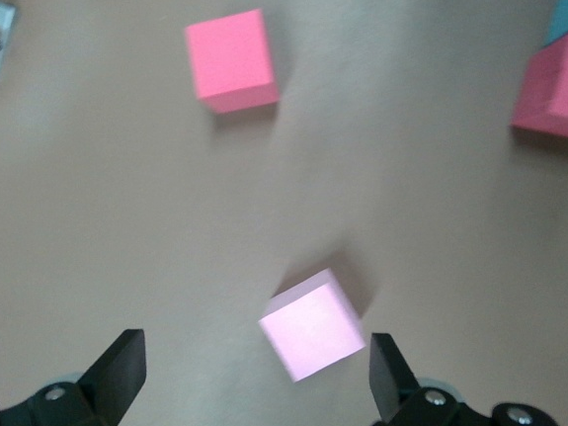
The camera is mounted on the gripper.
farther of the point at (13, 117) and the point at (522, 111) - the point at (13, 117)
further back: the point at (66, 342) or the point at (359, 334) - the point at (66, 342)
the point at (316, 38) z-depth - 35.4 cm
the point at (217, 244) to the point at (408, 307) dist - 19.1 cm
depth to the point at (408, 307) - 35.8 cm
